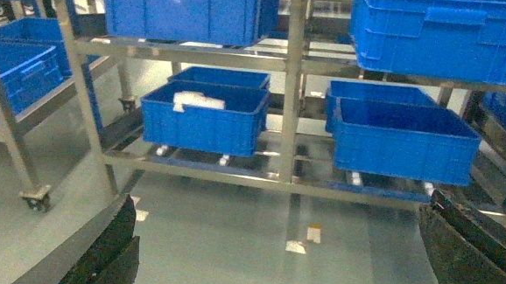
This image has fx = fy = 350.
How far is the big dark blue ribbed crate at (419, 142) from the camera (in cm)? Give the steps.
Physical size ≈ 42.9 cm
Edge pixels: (335, 131), (476, 150)
Apparent size = √((476 - 335)² + (150 - 131)²) = 142 px
Depth = focal length × physical size / apparent size = 350 × 42.9 / 142 = 105.7 cm
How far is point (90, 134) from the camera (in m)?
1.174
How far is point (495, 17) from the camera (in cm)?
68.9
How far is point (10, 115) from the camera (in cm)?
109.1
